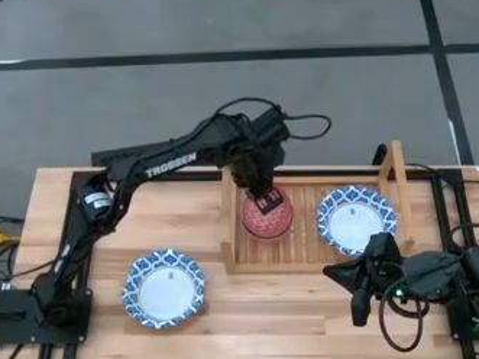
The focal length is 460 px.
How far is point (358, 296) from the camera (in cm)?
69.4
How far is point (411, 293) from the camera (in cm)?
71.4
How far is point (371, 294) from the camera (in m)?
0.704
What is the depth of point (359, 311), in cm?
69.3
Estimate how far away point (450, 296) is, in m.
0.704
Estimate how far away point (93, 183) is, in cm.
78.6
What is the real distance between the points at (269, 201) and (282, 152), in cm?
10.4
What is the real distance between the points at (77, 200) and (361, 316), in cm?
50.6
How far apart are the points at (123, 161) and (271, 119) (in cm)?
27.4
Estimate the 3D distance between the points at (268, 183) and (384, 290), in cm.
34.9
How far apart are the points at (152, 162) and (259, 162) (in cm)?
23.3
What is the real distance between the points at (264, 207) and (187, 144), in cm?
22.1
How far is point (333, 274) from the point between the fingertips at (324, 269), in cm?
2.7
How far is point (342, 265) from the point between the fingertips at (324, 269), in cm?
3.2
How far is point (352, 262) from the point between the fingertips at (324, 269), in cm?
5.0
